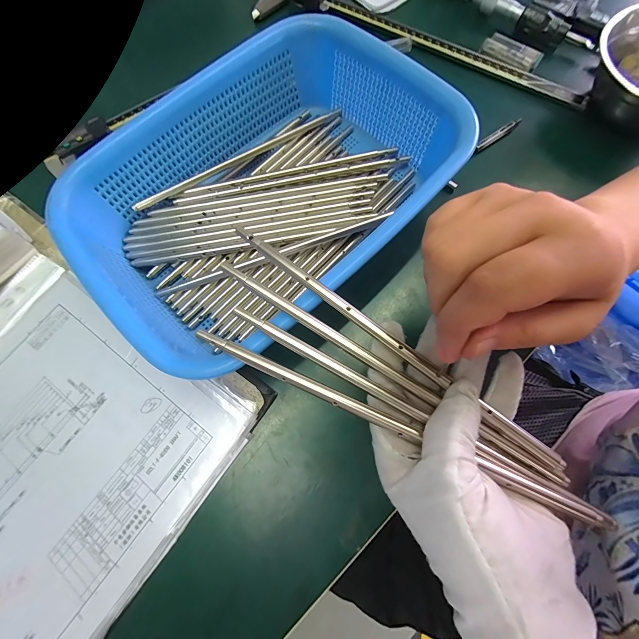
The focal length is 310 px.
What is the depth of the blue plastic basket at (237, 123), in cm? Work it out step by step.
Opposite edges: (103, 311), (414, 60)
Actual size: about 32.4 cm
Size in the image = sqrt((414 - 103)^2 + (311 - 60)^2) = 400 px
Depth = focal length * actual size / size in the image = 310 * 32.4 / 400 = 25.1 cm
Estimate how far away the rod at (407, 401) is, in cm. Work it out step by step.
Opposite edges: (234, 309), (565, 465)
Actual size: about 20.0 cm
Size in the image = sqrt((565 - 234)^2 + (465 - 309)^2) = 366 px
Depth = focal length * actual size / size in the image = 310 * 20.0 / 366 = 16.9 cm
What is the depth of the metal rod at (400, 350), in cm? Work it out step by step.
Opposite edges: (238, 233), (560, 466)
Actual size: about 22.7 cm
Size in the image = sqrt((560 - 238)^2 + (466 - 233)^2) = 397 px
Depth = focal length * actual size / size in the image = 310 * 22.7 / 397 = 17.7 cm
